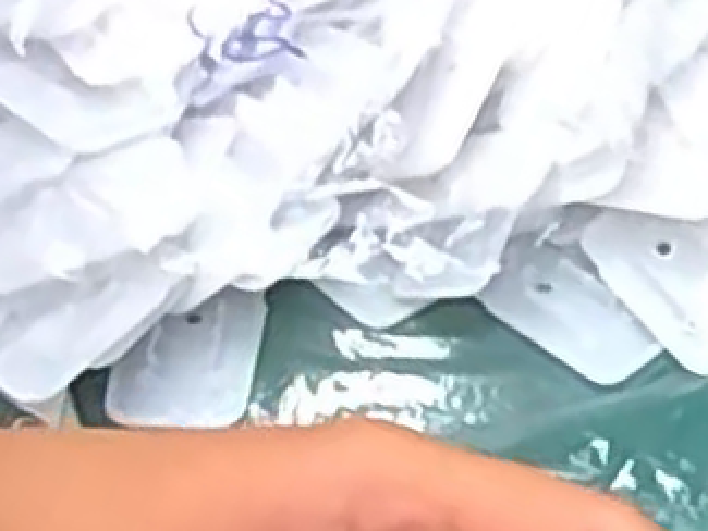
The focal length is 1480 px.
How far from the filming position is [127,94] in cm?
49.3

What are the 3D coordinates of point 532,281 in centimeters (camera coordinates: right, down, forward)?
(6.0, 0.5, 49.8)

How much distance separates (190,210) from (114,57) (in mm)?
73

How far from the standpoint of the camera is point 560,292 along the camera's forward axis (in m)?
0.495

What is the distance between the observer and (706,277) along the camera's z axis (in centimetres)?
48.1

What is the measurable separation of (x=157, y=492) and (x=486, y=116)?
0.286 meters

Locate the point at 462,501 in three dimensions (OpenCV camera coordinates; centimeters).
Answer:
(1.8, 4.0, 24.6)

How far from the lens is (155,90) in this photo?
1.617 ft

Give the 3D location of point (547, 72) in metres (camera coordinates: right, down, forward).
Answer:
(0.067, -0.066, 0.508)

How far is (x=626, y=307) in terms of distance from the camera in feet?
1.592

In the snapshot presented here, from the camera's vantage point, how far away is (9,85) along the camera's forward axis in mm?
509

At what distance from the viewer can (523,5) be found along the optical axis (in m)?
0.511

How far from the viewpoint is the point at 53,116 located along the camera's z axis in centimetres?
49.6

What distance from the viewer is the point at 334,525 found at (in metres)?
0.246

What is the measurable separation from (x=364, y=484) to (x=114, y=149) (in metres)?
0.251
